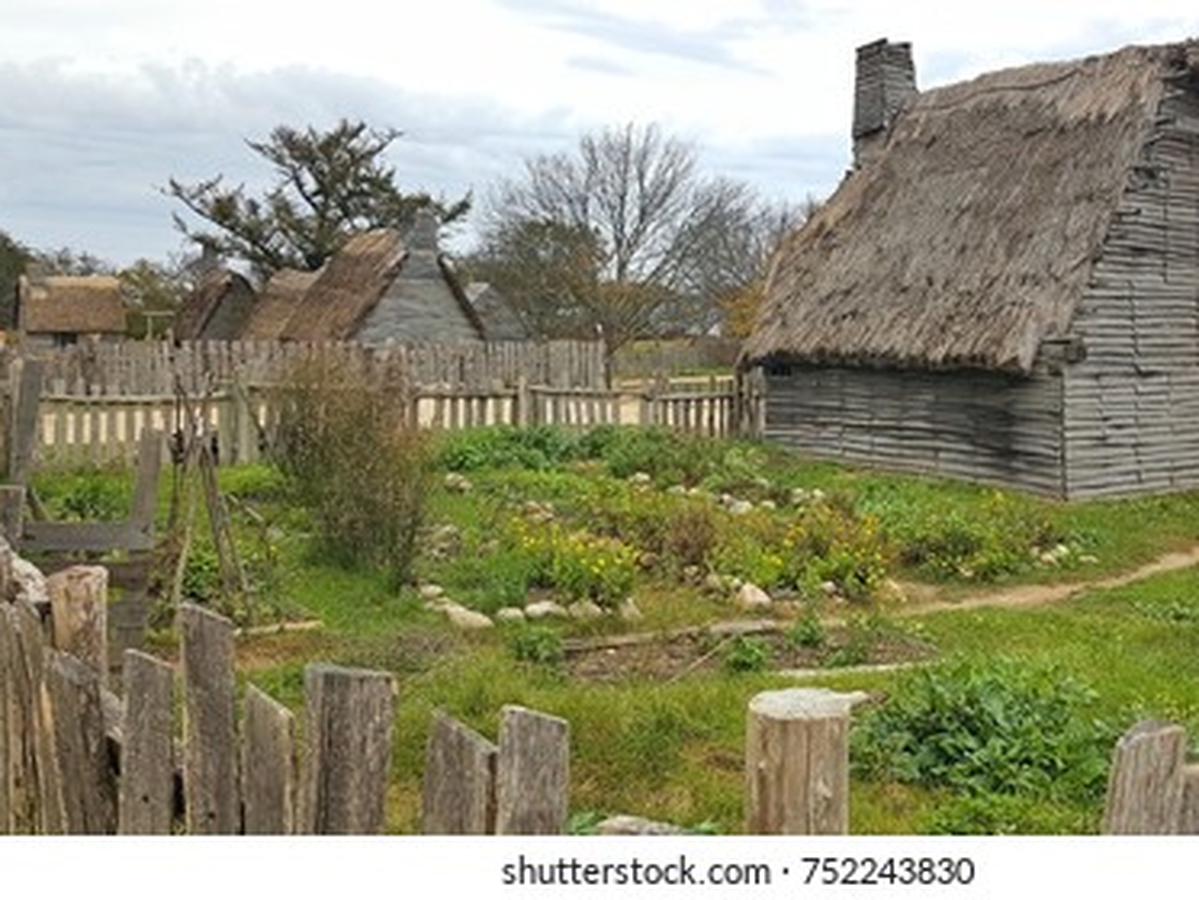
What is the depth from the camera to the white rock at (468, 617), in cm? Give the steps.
Opposite edges: (442, 609), (493, 627)
True span across the line of sight ≈ 37.9 cm
Span in the image = √((493 − 442)² + (627 − 609)²) = 54 px
Focal length ≈ 1430 px
Depth = focal length × true span ÷ span in the image = 1430 × 37.9 ÷ 54 = 1003.6 cm
